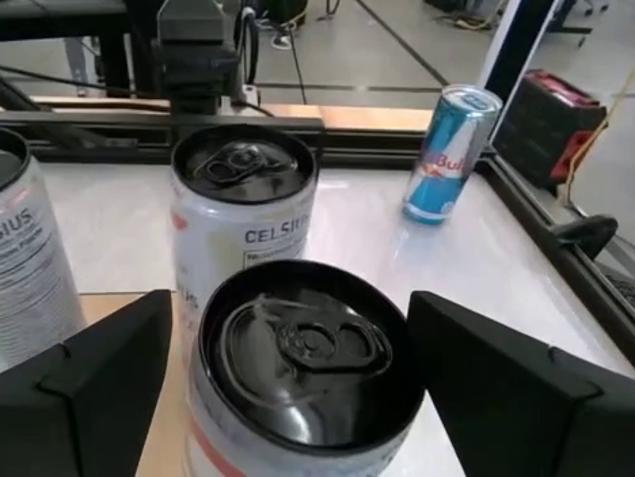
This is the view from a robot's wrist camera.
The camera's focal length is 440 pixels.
Operator: Depth estimate for the dark-topped can at (244,169), please. Reply in plain English.
Robot: The image puts the dark-topped can at (244,169) at a depth of 167 mm.
Operator: With the gripper opened to 40 mm, will the blue-tabbed can at (468,105) fit between the fingers?
Robot: no
Operator: how big is the blue-tabbed can at (468,105) lengthwise
Reply in plain English.
Robot: The physical length of the blue-tabbed can at (468,105) comes to roughly 142 mm.
